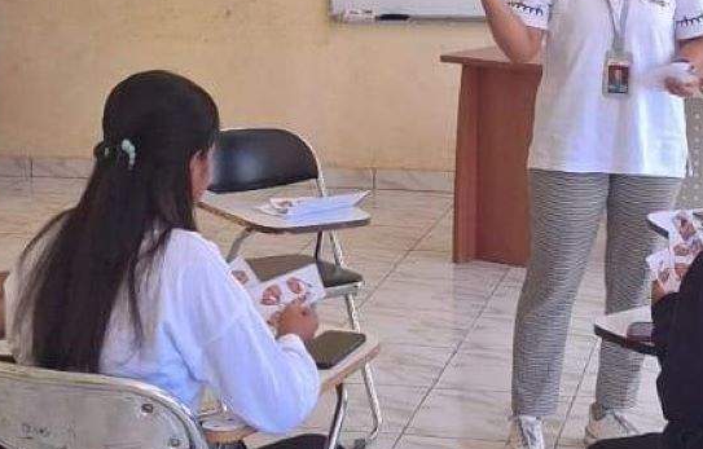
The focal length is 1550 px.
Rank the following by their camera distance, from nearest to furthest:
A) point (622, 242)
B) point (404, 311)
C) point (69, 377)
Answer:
1. point (69, 377)
2. point (622, 242)
3. point (404, 311)

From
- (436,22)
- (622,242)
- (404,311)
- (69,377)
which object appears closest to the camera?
(69,377)

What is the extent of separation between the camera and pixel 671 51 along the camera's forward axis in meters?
3.46

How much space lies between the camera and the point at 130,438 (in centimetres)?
212

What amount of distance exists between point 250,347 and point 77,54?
5.74 m

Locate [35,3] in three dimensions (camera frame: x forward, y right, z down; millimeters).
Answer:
(7654, -1552, -1089)

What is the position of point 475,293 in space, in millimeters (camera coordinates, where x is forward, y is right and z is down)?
(5399, 433, 239)

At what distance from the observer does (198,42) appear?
24.8 ft

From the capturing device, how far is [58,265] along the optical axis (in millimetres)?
2159

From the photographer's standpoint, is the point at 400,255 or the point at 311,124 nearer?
the point at 400,255

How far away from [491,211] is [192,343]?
377 cm

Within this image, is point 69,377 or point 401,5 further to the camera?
point 401,5

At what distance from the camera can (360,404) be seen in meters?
4.19

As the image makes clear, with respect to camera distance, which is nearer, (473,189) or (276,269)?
(276,269)

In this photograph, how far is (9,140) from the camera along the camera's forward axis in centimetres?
783

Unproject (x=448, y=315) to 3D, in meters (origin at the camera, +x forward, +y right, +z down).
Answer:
(5.12, 0.32, 0.30)

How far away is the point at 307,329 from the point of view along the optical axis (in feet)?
7.84

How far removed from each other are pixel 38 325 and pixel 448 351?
8.60 ft

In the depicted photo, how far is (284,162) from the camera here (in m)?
4.14

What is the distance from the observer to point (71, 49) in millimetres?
7666

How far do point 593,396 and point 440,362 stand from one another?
0.54 m

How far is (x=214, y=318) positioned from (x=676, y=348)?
0.67m

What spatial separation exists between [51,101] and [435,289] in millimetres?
3014
